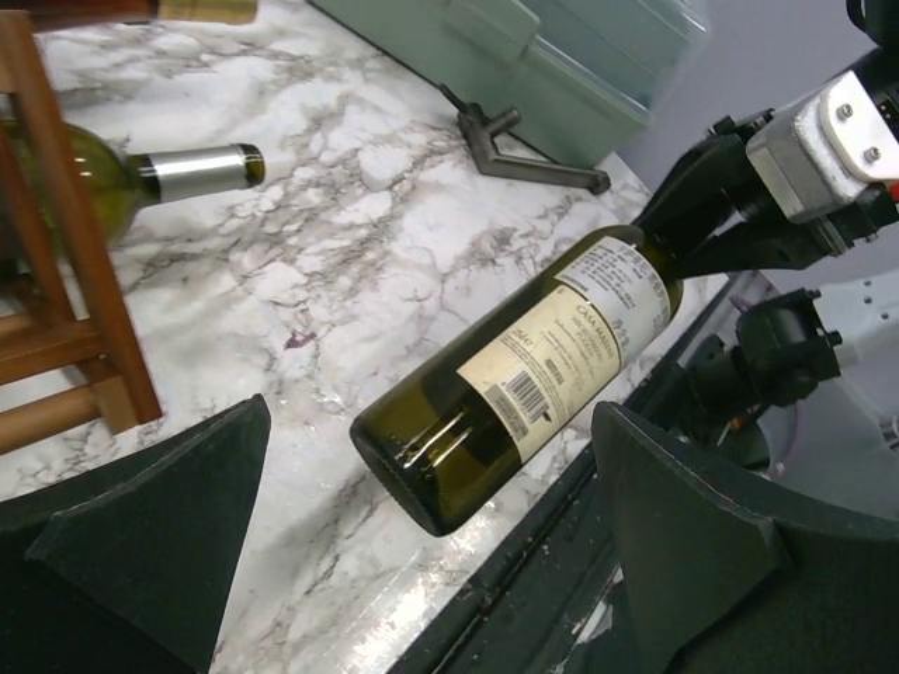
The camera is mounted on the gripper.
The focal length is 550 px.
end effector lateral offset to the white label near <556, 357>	58 mm right.
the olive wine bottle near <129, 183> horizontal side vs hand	Left.
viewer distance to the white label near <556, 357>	273 mm.
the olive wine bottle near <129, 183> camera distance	302 mm.
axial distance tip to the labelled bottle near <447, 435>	48 mm.
